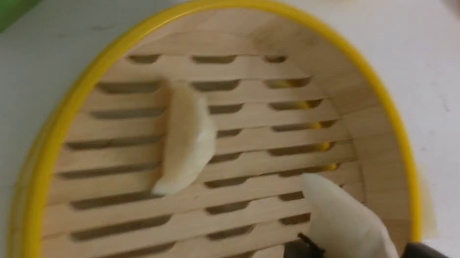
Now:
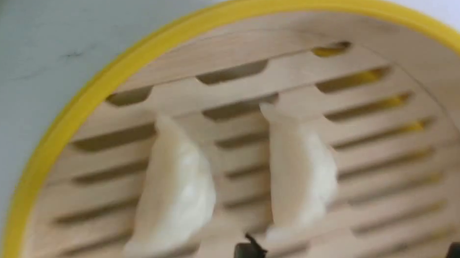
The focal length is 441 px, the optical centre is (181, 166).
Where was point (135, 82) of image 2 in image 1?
[149, 49]
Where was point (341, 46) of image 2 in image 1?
[280, 59]
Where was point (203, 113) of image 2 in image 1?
[192, 83]
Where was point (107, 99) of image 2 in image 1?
[127, 57]
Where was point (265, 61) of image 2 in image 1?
[234, 56]
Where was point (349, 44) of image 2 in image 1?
[284, 59]
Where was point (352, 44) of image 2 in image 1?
[286, 59]
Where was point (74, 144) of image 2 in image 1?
[94, 83]
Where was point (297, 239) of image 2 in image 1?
[244, 191]
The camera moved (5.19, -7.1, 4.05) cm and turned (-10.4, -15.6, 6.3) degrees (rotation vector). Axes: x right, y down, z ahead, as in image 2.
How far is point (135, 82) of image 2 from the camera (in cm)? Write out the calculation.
In image 1: (149, 49)
Lens distortion: small
Without the rotation = (149, 49) rotated by (10.4, 15.6, -6.3) degrees = (254, -47)
Disparity in y = -47 - 82 = -129 px
Pixels from centre = -47 - 166 = -213 px
Depth = (focal length · move down - pixels from centre · move ahead) / disparity = (441 · (-7.1) - (-213) · 4.05) / (-129) = (-3131.1 - (-862.65)) / (-129) = -2268.45 / (-129) = 17.6 cm
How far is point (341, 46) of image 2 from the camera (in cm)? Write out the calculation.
In image 1: (280, 59)
Lens distortion: small
Without the rotation = (280, 59) rotated by (10.4, 15.6, -6.3) degrees = (410, -68)
Disparity in y = -68 - 46 = -114 px
Pixels from centre = -68 - 166 = -234 px
Depth = (focal length · move down - pixels from centre · move ahead) / disparity = (441 · (-7.1) - (-234) · 4.05) / (-114) = (-3131.1 - (-947.7)) / (-114) = -2183.4 / (-114) = 19.2 cm
